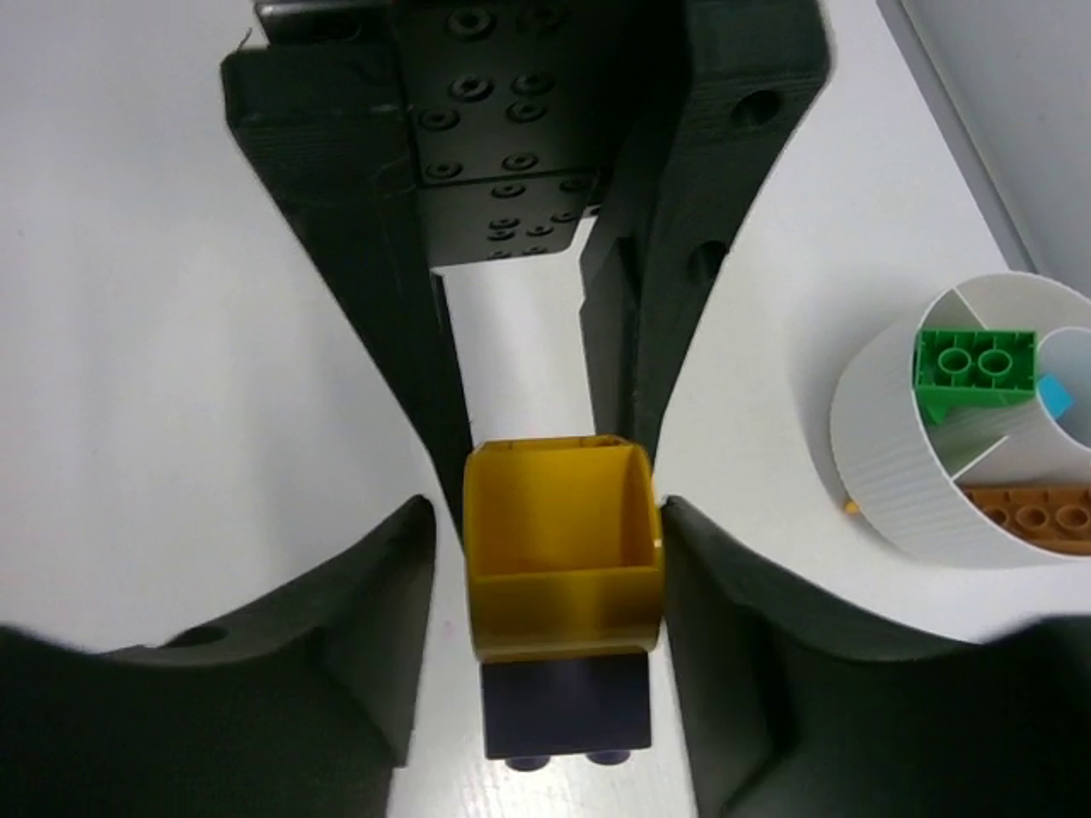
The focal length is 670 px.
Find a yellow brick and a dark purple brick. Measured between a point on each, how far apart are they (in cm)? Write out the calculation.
Yellow brick: at (563, 530), depth ≈ 12.2 cm
Dark purple brick: at (563, 718), depth ≈ 12.5 cm
Gap in the image plane ≈ 3.6 cm
Depth gap = 12.5 - 12.2 = 0.3 cm
Distance = sqrt(gap in the image plane^2 + depth gap^2) = sqrt(3.6^2 + 0.3^2) = 3.6 cm
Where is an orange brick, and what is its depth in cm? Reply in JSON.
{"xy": [1032, 513], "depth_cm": 32.5}
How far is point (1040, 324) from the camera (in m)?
0.369
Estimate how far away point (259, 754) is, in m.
0.061
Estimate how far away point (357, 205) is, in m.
0.102
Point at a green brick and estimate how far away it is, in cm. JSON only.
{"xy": [975, 365], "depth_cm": 30.7}
